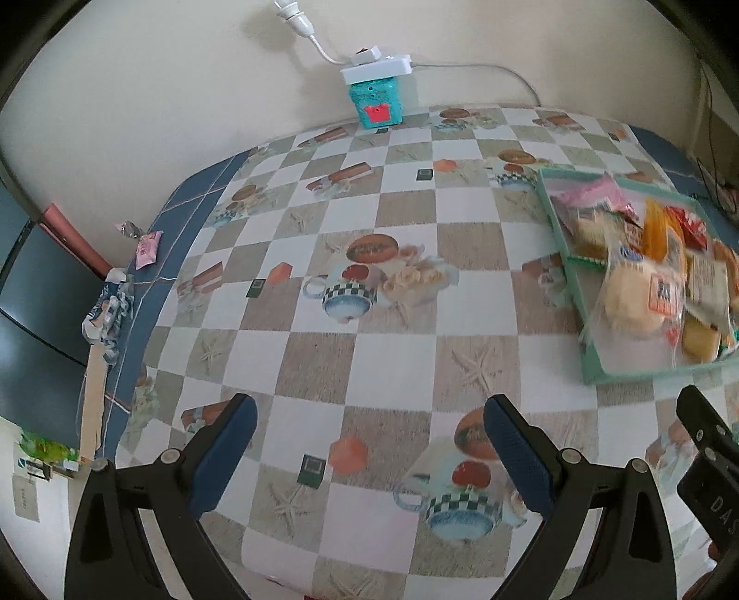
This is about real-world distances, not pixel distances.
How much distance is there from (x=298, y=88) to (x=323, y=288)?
0.454 meters

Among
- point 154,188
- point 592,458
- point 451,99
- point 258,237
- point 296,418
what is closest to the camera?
point 592,458

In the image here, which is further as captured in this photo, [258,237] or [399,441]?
[258,237]

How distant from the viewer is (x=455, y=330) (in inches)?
8.60

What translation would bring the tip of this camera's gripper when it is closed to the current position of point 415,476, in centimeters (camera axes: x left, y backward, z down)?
(-3.3, -4.2, 7.6)

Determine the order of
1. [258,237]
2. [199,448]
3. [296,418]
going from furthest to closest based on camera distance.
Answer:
[258,237] → [296,418] → [199,448]

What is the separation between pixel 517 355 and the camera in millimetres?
194

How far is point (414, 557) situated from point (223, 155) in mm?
806

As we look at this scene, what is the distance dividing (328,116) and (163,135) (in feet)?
1.499

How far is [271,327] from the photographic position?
0.269 metres

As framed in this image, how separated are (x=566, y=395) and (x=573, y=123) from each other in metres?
0.479

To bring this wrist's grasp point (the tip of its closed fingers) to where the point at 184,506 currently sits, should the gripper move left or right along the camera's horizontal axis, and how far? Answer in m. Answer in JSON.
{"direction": "left", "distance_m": 0.043}

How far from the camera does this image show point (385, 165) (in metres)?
0.350

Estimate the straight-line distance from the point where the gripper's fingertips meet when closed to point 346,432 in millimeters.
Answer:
90

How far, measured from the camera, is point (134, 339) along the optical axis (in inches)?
13.24

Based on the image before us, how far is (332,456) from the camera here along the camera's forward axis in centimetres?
19.5

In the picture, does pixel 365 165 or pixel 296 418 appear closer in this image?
pixel 296 418

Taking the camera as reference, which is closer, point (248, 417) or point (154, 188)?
point (248, 417)

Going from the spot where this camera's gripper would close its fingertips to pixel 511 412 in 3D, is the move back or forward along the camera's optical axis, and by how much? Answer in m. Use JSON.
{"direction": "back", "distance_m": 0.042}

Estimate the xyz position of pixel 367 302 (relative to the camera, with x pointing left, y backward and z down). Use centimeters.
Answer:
(0.0, -25.2, -1.3)

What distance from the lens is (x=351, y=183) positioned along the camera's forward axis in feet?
1.146

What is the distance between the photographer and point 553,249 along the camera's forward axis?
22.6cm

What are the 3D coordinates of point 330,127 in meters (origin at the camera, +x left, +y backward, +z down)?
(0.074, -0.469, -0.376)

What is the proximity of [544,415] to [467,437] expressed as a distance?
0.198ft

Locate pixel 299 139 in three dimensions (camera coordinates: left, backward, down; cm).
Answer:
(13.7, -47.7, -35.6)

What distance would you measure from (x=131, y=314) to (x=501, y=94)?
78.2 cm

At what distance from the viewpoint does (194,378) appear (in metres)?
0.266
